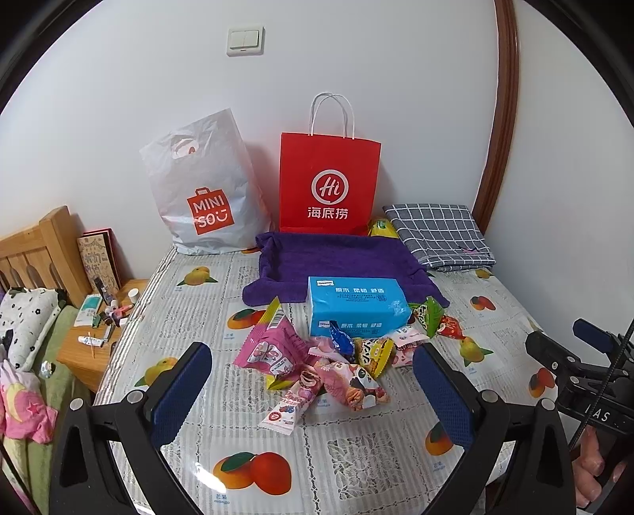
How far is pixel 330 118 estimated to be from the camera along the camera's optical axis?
51.8 cm

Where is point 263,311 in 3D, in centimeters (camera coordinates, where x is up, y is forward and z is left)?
(-6.1, 40.3, 8.2)

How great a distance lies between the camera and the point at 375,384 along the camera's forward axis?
0.256 m

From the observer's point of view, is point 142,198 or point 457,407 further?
point 142,198

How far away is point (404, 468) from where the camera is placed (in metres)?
0.197

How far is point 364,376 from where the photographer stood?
0.251 meters

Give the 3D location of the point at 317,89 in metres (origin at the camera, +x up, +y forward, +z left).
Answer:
(0.450, 0.467, -0.014)

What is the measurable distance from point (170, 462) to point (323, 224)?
1.820 feet

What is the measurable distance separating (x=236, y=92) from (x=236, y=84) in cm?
2.2

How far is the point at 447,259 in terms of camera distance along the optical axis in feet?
1.810

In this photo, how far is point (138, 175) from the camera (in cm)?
51.4

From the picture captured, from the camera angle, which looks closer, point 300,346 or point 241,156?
point 300,346

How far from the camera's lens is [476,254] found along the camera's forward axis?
602mm

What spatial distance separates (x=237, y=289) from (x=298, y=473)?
333mm

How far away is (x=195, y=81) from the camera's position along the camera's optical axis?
0.401 meters

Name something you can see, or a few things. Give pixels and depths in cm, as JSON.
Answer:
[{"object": "shiny plastic tablecloth", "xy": [246, 448], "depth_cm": 21.3}, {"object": "fuzzy purple towel", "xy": [337, 258], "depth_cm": 56.2}]

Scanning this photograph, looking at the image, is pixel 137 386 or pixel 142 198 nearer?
pixel 137 386

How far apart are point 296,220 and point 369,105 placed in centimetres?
36.3
